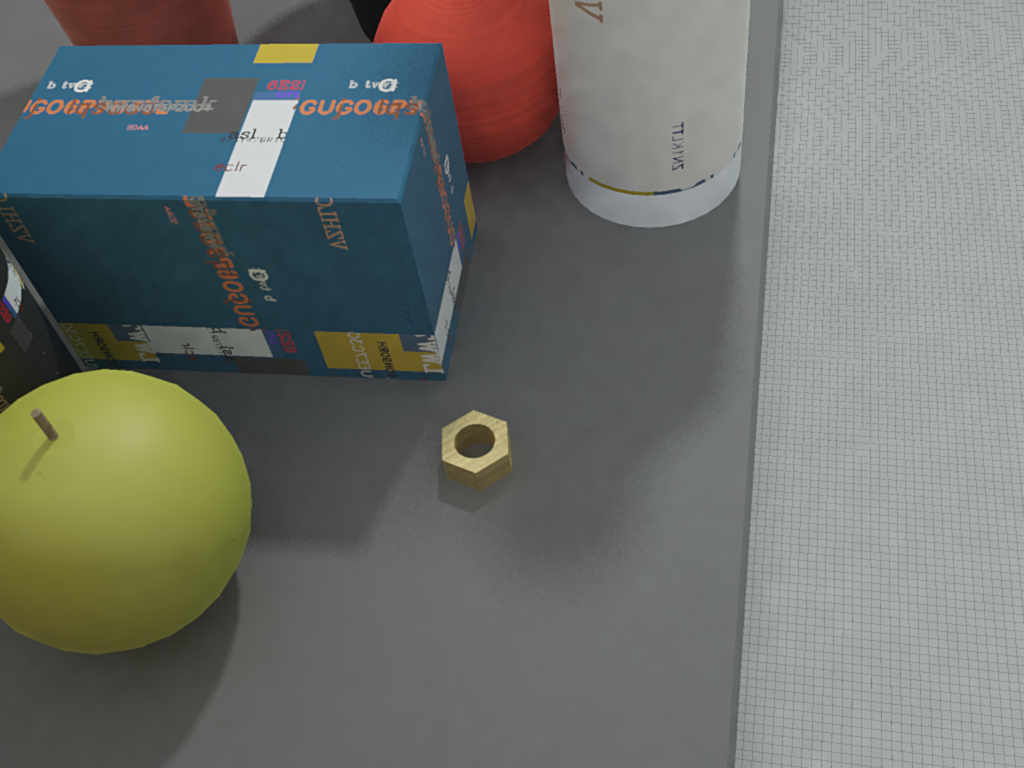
**How far is the spot at (x=208, y=342) beyond the box @ (x=245, y=207) as seen from the camera? Use mm. Reply in plain English.**
It's 53 mm farther away.

**Range to the nut @ (x=468, y=436)? Use mm. Reply in plain English.**
353 mm, roughly.

**Compute the norm of the vector from the nut @ (x=468, y=436) to the spot at (x=137, y=97). Use mm. Reply in plain English.**
My estimate is 140 mm.

**Tell me the distance between the spot at (x=26, y=513) and the box @ (x=245, y=207). Use mm. Reply in plain English.**
The distance is about 97 mm.

**Tell me if the spot at (x=447, y=189) is farther away than the spot at (x=970, y=558).**
No.

